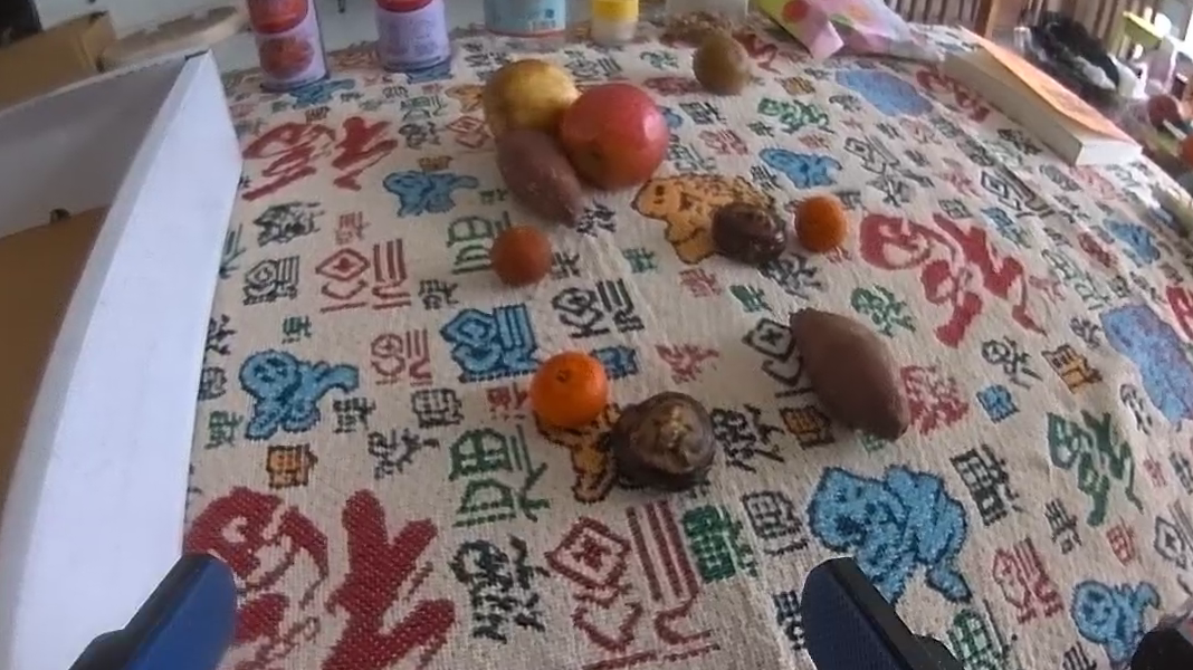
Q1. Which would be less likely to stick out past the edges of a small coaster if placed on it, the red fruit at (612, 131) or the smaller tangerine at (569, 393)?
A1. the smaller tangerine

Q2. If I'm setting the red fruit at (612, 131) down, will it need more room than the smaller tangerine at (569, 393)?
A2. yes

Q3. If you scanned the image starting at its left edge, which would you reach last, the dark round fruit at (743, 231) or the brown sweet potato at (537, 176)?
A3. the dark round fruit

